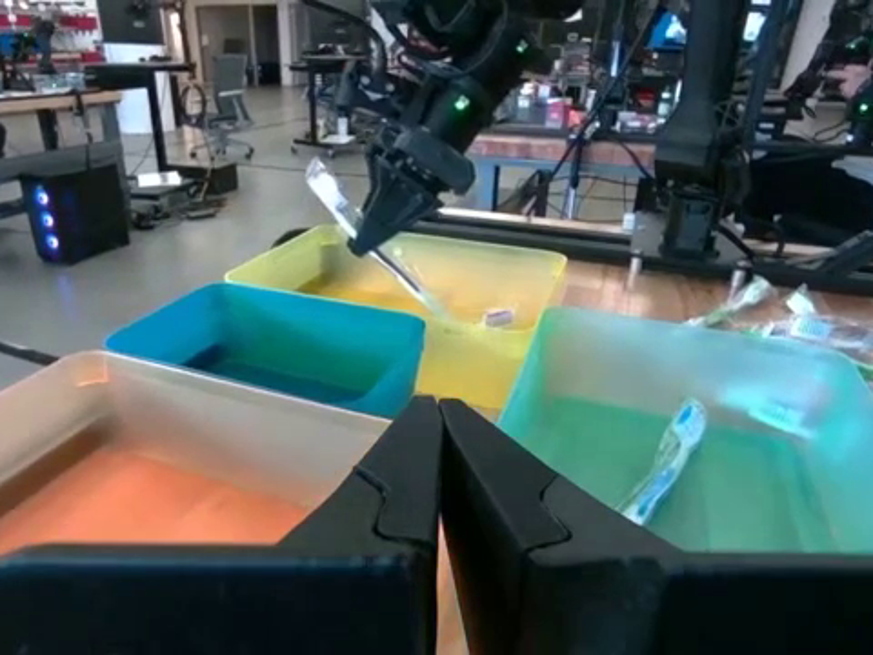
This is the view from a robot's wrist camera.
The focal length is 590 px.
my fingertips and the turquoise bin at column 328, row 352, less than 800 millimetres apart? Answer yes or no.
Yes
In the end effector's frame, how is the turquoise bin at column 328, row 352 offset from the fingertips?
Left 54 millimetres; down 117 millimetres; forward 334 millimetres
